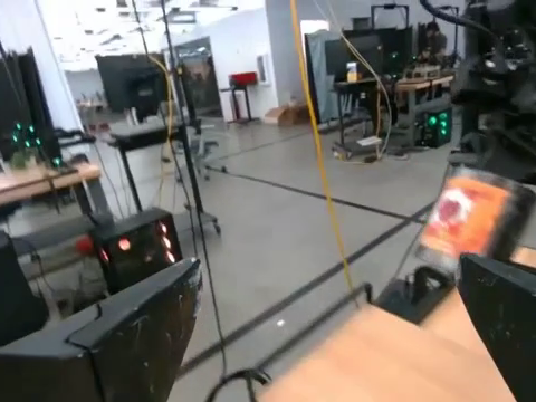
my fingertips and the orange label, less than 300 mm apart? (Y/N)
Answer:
Y.
